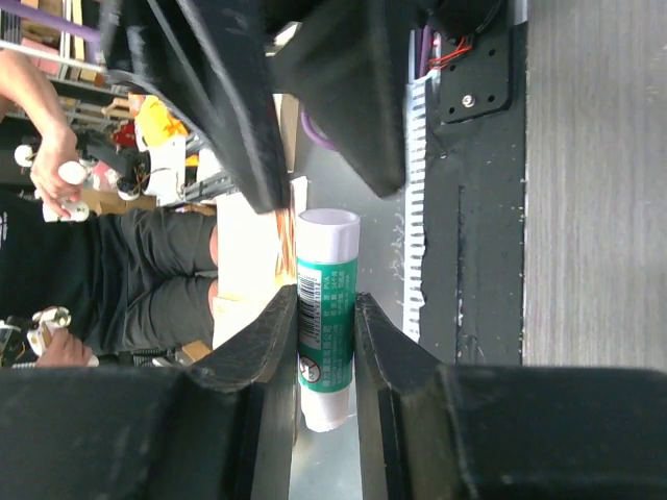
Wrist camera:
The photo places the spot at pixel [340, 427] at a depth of 51 centimetres.
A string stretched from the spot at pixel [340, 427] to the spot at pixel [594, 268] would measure 35 centimetres.
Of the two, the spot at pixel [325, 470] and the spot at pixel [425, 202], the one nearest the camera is the spot at pixel [425, 202].
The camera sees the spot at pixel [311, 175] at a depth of 57 centimetres.
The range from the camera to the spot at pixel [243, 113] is 12 centimetres.
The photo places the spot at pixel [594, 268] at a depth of 29 centimetres.
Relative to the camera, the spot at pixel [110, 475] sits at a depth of 3 centimetres.
